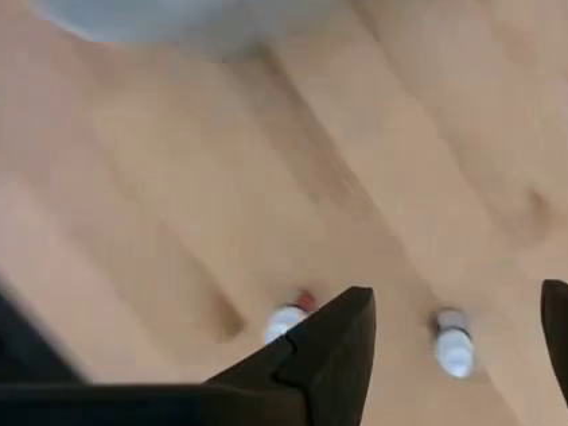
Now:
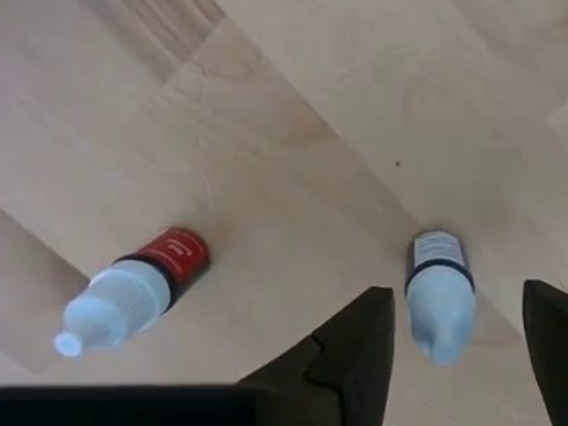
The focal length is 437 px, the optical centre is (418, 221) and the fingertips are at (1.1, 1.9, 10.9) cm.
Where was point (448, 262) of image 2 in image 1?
[461, 328]
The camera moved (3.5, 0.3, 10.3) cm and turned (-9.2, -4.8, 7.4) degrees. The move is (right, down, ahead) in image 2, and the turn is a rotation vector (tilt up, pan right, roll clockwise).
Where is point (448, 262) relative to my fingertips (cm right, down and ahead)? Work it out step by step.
Same point in image 1: (461, 328)
Lens distortion: small
Corrected for the turn = (461, 328) rotated by (9.2, 4.8, -7.4) degrees = (506, 248)
Shift in x = 506 - 448 = 58 px
Pixels from centre = 506 - 418 = 88 px
Depth = (focal length · move right - pixels from centre · move ahead) / shift = (437 · 3.5 - 88 · 10.3) / 58 = (1529.5 - 906.4) / 58 = 623.1 / 58 = 10.7 cm
Right of the camera = (x - centre x) · depth / focal length = (448 - 418) · 10.7 / 437 = 0.7 cm
Down from the camera = (y - centre y) · depth / focal length = (262 - 221) · 10.7 / 437 = 1.0 cm
Offset = (right, down, depth) - fingertips = (0.7, 1.0, 10.7) - (1.1, 1.9, 10.9) = (-0.4, -0.9, -0.2) cm
Between the fingers? yes
